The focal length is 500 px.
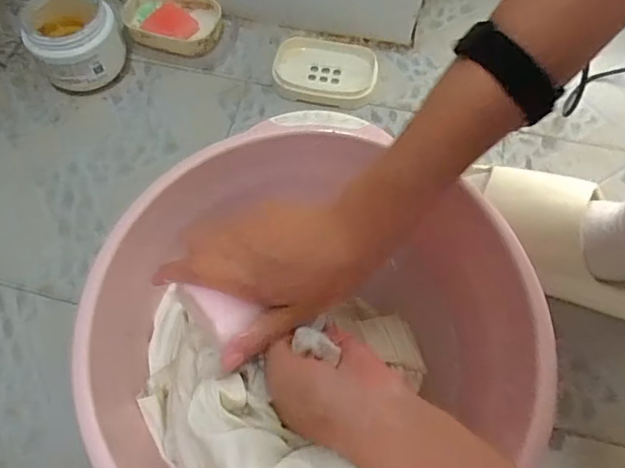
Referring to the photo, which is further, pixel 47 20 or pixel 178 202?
pixel 47 20

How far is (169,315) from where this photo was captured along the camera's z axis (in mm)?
404

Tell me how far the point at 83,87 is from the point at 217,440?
0.433m

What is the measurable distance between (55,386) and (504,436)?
36.3 cm

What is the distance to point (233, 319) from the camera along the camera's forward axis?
32.9cm

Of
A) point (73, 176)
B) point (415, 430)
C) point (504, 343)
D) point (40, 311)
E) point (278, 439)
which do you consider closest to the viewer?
point (415, 430)

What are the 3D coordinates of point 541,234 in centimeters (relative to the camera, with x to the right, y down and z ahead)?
(19.1, -0.2, 43.1)

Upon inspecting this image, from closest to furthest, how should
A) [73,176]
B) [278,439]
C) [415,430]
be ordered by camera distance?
[415,430] < [278,439] < [73,176]

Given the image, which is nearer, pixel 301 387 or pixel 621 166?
pixel 301 387

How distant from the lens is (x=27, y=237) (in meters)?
0.498

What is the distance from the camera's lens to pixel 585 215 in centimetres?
42.6

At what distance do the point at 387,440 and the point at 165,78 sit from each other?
479mm

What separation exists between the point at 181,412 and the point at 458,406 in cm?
20.5

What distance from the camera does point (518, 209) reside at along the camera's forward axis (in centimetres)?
43.6

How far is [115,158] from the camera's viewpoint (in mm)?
534

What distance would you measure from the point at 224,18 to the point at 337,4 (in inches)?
5.86

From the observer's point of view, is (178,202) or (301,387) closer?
(301,387)

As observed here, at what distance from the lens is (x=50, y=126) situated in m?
0.552

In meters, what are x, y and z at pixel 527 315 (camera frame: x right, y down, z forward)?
(0.166, 0.062, 0.405)

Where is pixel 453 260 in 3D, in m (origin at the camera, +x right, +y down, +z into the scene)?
(0.114, 0.020, 0.420)

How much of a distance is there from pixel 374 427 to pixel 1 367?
1.139 ft

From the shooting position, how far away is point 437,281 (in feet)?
1.383

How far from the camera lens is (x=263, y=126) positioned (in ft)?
1.296
